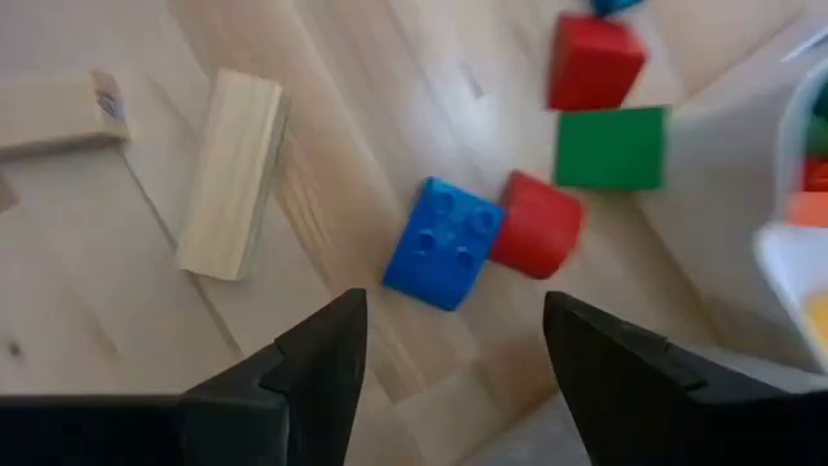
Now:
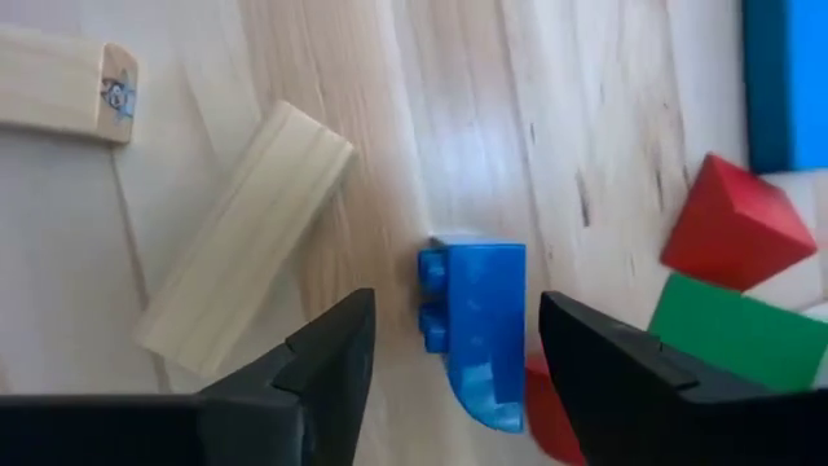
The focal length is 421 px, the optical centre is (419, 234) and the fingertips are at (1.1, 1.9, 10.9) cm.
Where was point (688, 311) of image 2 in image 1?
[579, 136]
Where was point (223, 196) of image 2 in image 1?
[201, 153]
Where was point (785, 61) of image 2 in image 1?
out of view
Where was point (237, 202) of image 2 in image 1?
[213, 151]
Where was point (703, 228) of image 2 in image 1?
[567, 69]
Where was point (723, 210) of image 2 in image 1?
[580, 52]
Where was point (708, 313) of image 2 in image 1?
[592, 132]
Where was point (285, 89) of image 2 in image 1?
[221, 60]
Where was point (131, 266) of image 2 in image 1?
[157, 223]
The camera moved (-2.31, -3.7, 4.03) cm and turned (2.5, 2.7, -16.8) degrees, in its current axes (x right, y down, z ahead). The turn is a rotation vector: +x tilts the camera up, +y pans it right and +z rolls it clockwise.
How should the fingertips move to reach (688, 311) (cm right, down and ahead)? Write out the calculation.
Match in image 1: (579, 136)
Lens distortion: small
With the camera's turn undone = (579, 136) rotated by (-2.5, -2.7, 16.8) degrees = (574, 203)
Parallax in x = 574 − 688 = -114 px
Pixels from centre = 574 − 419 = 155 px
Depth = (focal length × move right − pixels from centre × move ahead) / parallax = (421 × (-2.31) − 155 × 4.03) / (-114) = (-972.51 − 624.65) / (-114) = -1597.16 / (-114) = 14.0 cm
Right of the camera ≈ 9.1 cm
Down from the camera ≈ 2.6 cm
From the fingertips = (right, down, depth) − fingertips = (9.1, 2.6, 14.0) − (1.1, 1.9, 10.9) = (8.0, 0.7, 3.1) cm
Between the fingers? no
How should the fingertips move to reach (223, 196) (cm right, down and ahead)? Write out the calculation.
Match in image 1: (201, 153)
Lens distortion: small
With the camera's turn undone = (201, 153) rotated by (-2.5, -2.7, 16.8) degrees = (209, 107)
Parallax in y = 107 − 196 = -89 px
Pixels from centre = 107 − 234 = -127 px
Depth = (focal length × move down − pixels from centre × move ahead) / parallax = (421 × (-3.7) − (-127) × 4.03) / (-89) = (-1557.7 − (-511.81)) / (-89) = -1045.89 / (-89) = 11.8 cm
Right of the camera = (x − centre x) × depth / focal length = (223 − 419) × 11.8 / 421 = -5.5 cm
Down from the camera = (y − centre y) × depth / focal length = (196 − 234) × 11.8 / 421 = -1.1 cm
From the fingertips = (right, down, depth) − fingertips = (-5.5, -1.1, 11.8) − (1.1, 1.9, 10.9) = (-6.6, -3.0, 0.9) cm
Between the fingers? no
